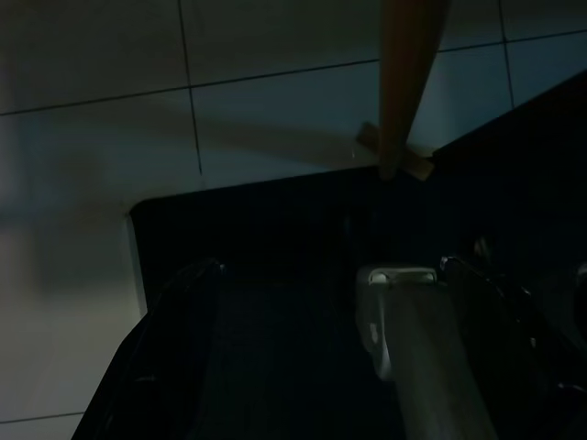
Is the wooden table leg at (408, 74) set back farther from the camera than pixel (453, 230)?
no
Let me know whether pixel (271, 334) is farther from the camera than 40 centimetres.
yes
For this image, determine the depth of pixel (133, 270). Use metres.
roughly 0.665 metres
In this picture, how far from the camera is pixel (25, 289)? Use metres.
roughly 0.664 metres
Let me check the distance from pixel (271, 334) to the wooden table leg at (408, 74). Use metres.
roughly 0.513 metres
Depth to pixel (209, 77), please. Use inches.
roughly 26.2 inches
